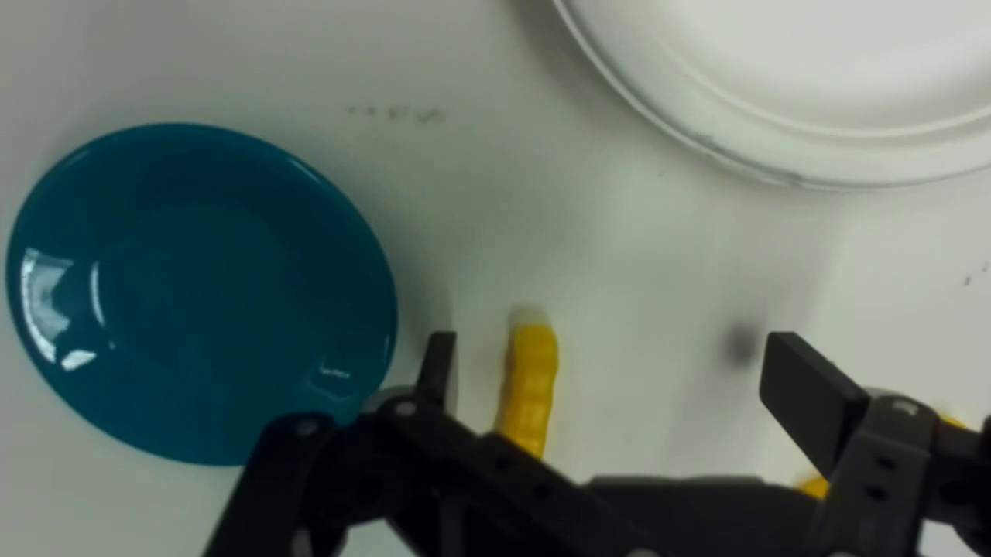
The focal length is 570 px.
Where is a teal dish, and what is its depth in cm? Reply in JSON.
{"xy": [200, 294], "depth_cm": 15.5}
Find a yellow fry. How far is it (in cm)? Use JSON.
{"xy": [533, 372], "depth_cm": 16.1}
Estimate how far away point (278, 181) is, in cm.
14.3
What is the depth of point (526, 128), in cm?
14.9
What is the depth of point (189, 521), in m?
0.185
